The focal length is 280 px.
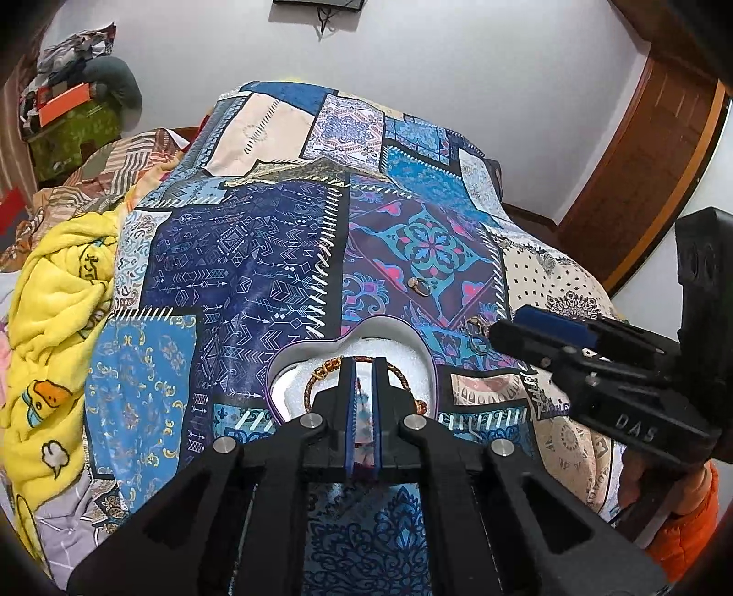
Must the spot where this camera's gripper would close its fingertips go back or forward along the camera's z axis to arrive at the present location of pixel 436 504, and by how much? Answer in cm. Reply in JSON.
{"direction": "back", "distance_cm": 8.2}

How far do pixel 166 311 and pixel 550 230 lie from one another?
98.02 inches

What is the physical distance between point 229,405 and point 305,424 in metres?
0.111

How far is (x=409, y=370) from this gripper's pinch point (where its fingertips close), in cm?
4.5

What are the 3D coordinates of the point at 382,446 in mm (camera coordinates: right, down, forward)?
(4, 42, 71)

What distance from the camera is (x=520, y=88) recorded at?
110.3 centimetres

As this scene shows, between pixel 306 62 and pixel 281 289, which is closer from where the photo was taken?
pixel 281 289

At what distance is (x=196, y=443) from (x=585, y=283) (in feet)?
1.645

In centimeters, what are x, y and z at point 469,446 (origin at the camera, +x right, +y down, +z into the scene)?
(3.0, 4.4, 6.9)

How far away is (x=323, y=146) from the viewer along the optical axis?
534 mm

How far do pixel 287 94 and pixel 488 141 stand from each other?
1329 millimetres

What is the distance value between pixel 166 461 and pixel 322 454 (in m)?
0.195

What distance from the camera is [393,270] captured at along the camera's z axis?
26.6cm

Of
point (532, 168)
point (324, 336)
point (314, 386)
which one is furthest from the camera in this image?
point (532, 168)

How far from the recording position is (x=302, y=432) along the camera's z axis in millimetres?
75

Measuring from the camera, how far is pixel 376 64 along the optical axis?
102.1 cm

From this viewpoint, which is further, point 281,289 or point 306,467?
point 281,289

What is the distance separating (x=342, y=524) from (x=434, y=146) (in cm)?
78.6

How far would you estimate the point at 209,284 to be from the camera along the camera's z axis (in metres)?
0.216

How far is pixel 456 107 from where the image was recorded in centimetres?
122.8

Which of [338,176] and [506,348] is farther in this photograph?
[338,176]

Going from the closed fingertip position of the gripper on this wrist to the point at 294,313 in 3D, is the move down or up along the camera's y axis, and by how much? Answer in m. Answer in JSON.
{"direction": "up", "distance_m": 0.021}

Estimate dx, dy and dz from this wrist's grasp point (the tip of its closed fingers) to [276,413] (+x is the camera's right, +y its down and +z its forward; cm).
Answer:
(-5.0, 3.0, 0.9)

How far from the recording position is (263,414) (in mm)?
158

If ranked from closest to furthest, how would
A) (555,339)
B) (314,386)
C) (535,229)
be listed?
(555,339)
(314,386)
(535,229)

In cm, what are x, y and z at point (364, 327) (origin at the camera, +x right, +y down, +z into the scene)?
(-0.2, 2.0, 17.6)

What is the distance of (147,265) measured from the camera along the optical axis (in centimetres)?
23.0
